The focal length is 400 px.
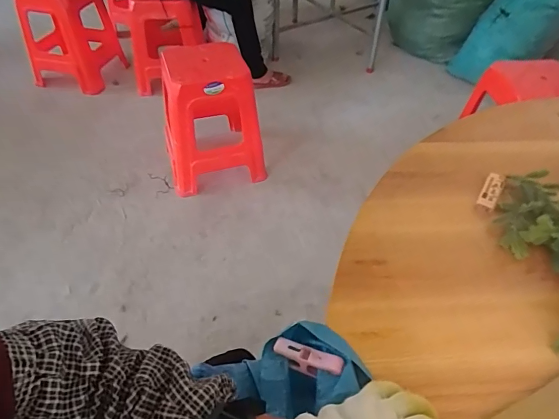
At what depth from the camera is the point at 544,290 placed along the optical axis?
462 millimetres

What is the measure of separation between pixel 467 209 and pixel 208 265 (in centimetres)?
95.9

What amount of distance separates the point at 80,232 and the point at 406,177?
4.143ft

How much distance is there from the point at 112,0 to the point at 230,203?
129.9cm

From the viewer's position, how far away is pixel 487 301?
0.448 metres

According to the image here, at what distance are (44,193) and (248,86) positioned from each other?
940 mm

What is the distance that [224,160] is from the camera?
150.4cm

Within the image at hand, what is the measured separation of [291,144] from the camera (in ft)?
5.740

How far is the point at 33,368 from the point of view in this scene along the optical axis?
11.76 inches

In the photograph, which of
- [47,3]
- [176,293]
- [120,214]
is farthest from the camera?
[47,3]

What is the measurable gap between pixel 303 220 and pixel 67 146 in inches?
42.63

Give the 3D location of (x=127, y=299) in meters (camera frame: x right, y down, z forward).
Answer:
(-0.479, 0.285, 1.260)

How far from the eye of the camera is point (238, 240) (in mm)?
1378

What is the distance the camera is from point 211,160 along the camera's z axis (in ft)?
4.875

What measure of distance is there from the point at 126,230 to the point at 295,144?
78.4 cm

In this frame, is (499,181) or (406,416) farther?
(499,181)

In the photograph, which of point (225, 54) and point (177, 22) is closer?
point (225, 54)

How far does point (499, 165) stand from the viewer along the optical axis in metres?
0.600

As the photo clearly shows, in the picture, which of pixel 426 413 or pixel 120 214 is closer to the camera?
pixel 426 413

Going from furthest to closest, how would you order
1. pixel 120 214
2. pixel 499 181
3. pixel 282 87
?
1. pixel 282 87
2. pixel 120 214
3. pixel 499 181

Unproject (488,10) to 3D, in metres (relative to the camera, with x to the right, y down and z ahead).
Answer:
(1.087, -1.037, 2.081)

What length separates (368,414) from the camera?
320 millimetres

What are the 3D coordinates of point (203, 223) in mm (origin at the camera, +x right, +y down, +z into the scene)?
(-279, 51, 1463)
